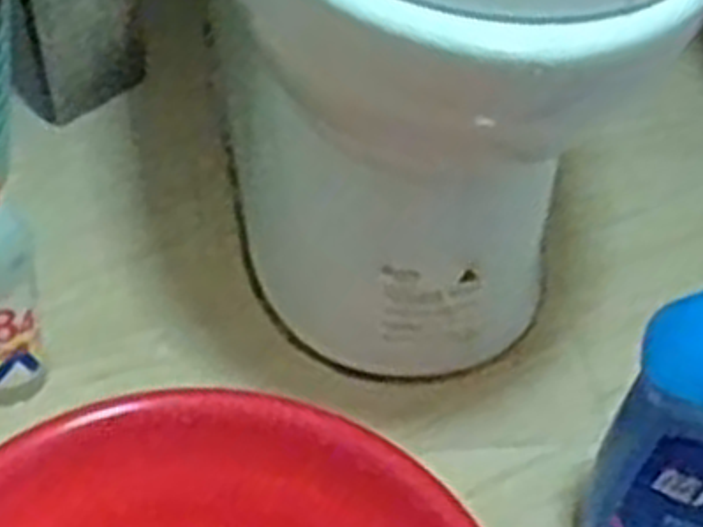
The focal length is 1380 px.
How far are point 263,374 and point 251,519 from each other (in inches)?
7.62

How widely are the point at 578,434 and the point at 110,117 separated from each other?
1.659 ft

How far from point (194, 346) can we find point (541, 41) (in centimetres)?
45.0

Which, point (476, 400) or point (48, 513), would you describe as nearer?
point (48, 513)

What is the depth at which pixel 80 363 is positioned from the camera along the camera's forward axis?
105.4cm

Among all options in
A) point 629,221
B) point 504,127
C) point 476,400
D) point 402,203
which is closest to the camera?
point 504,127

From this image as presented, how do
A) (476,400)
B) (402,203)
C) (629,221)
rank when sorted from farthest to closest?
(629,221) > (476,400) > (402,203)

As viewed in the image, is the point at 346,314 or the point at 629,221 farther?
the point at 629,221

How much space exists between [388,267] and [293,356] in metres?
0.123

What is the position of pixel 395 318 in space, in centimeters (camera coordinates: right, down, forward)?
(3.2, 4.1, 103.1)

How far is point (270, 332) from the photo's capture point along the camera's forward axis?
3.557 feet

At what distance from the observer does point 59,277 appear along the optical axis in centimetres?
110.2

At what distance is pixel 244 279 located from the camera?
1119mm

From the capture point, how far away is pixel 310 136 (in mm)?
942

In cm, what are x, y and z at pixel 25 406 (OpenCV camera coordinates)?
(-24.6, 10.8, 103.3)

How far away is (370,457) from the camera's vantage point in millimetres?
851

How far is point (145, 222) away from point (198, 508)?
0.346 metres

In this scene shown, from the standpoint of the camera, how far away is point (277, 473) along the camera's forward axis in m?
0.864

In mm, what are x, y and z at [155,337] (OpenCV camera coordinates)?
(-154, 58, 1081)

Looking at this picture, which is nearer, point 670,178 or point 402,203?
point 402,203

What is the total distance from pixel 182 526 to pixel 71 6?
1.651 ft

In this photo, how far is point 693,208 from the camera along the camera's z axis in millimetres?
1192

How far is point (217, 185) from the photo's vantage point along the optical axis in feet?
3.954
